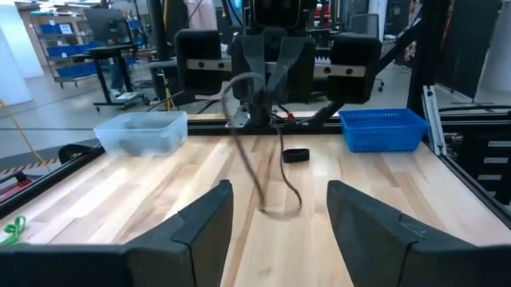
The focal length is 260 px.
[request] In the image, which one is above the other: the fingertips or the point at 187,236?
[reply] The fingertips.
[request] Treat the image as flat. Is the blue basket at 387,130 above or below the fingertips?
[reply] Above.
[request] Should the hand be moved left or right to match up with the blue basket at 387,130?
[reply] Right.
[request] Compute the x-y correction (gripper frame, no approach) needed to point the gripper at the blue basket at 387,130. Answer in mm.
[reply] 233 millimeters to the right / 83 millimeters down.
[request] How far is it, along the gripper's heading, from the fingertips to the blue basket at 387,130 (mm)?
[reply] 371 millimeters.
